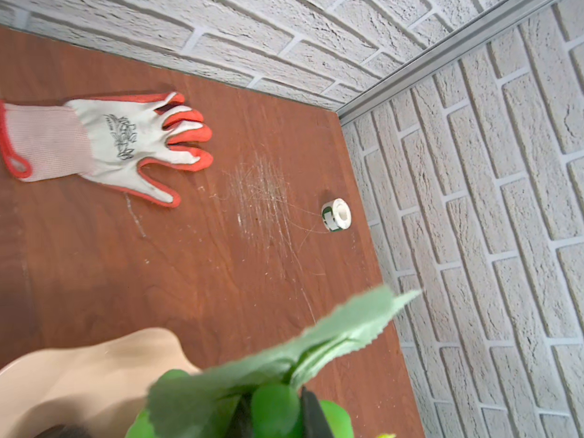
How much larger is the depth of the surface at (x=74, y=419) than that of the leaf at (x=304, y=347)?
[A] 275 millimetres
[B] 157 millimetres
B
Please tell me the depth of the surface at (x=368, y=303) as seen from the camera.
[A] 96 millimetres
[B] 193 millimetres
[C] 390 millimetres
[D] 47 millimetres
A
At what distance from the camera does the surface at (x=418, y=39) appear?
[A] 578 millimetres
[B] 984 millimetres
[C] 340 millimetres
A
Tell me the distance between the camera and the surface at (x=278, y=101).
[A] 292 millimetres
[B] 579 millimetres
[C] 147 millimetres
B
